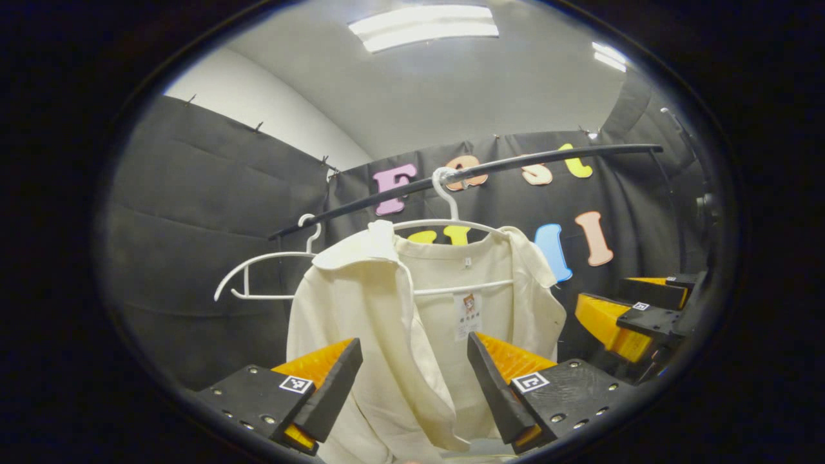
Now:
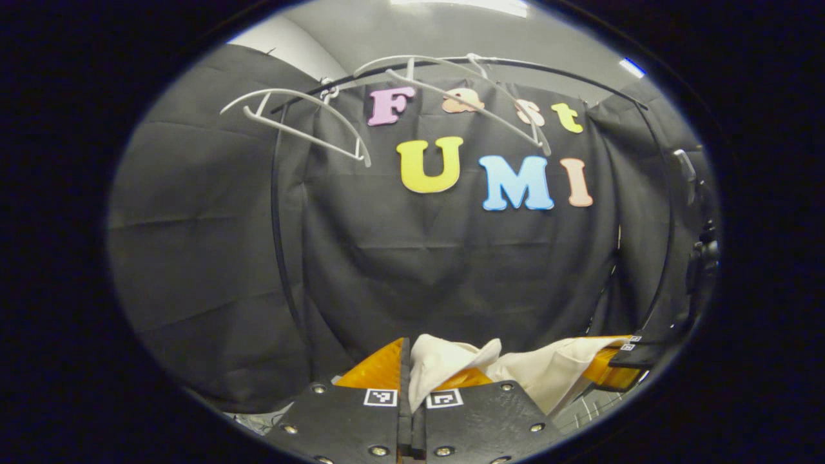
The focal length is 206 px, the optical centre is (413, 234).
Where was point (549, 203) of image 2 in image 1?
[567, 274]
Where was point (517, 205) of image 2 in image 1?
hidden
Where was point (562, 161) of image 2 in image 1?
[576, 219]
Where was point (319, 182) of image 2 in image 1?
hidden
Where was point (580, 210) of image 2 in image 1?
[601, 268]
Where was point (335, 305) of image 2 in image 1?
hidden
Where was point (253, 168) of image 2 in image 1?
[271, 268]
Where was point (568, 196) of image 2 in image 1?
[587, 258]
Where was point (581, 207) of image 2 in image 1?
[602, 264]
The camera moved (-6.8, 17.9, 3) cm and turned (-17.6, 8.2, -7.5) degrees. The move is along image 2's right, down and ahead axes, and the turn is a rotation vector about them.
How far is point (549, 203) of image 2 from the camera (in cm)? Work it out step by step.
Same point in image 1: (567, 274)
Lens distortion: too large to triangulate
Depth by eye ≈ 72.9 cm
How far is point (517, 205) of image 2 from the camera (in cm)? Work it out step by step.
Same point in image 1: hidden, so can't triangulate
Depth by eye ≈ 76.7 cm
